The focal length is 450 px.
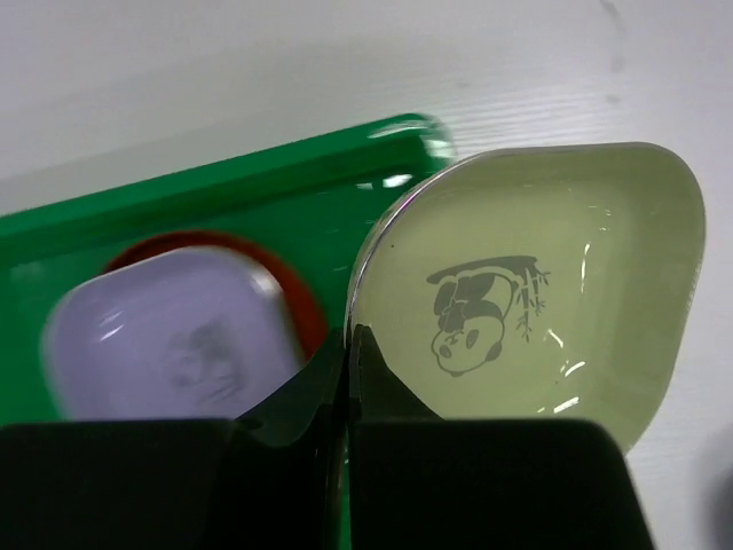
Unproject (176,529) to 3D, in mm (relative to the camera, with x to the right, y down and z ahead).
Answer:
(-12, 16, 29)

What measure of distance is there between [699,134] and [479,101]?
0.454 ft

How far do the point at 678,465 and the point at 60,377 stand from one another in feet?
1.288

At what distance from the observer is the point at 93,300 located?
0.855ft

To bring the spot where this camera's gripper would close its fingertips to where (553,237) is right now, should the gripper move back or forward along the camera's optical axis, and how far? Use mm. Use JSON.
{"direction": "forward", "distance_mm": 29}

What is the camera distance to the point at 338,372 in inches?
4.02

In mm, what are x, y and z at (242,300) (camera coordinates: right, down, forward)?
(-75, 13, 267)

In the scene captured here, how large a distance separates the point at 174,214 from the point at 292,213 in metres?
0.075

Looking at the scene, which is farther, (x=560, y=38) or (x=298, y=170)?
(x=560, y=38)

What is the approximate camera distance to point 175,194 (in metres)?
0.247

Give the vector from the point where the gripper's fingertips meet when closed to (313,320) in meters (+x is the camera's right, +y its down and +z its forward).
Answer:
(-0.029, 0.007, 0.132)

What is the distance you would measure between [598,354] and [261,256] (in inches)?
7.81

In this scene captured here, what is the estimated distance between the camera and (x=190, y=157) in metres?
0.305

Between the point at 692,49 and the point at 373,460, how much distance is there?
0.350 meters

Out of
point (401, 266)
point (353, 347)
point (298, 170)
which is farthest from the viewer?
point (298, 170)

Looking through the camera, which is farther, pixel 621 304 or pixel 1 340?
pixel 1 340

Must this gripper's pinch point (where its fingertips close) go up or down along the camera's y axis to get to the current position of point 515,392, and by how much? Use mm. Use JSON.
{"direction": "down", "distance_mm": 29}

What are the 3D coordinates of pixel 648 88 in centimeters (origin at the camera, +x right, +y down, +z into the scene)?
(17.5, -11.8, 27.9)

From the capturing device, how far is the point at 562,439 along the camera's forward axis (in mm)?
33

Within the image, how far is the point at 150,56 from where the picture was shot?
30.1 cm

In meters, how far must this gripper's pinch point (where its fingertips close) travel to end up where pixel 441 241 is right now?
0.048

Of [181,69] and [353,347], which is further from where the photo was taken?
[181,69]

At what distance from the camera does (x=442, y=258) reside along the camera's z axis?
16.7cm

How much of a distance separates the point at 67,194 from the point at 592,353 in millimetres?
344

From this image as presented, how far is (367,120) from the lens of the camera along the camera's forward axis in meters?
0.294

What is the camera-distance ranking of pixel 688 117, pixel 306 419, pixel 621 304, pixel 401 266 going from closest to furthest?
pixel 306 419 < pixel 401 266 < pixel 621 304 < pixel 688 117

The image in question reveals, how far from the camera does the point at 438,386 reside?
0.589ft
